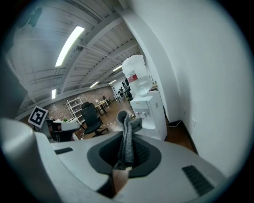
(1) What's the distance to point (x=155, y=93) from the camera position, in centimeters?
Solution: 64 centimeters
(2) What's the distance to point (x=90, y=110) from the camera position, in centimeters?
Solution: 165 centimeters
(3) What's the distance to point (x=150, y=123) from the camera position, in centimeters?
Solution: 71 centimeters
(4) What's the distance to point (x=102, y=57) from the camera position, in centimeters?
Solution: 246 centimeters
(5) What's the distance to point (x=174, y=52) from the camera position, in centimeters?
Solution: 47 centimeters
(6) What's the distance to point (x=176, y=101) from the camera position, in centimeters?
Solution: 85 centimeters
